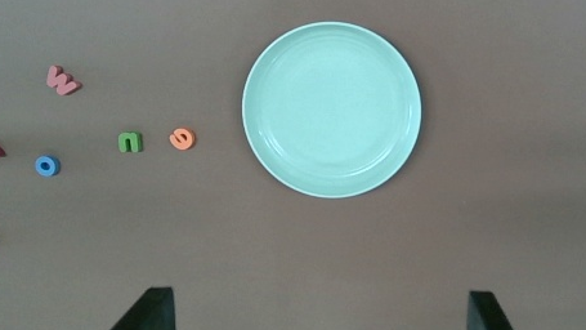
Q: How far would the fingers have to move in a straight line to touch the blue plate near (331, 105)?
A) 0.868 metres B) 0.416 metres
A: B
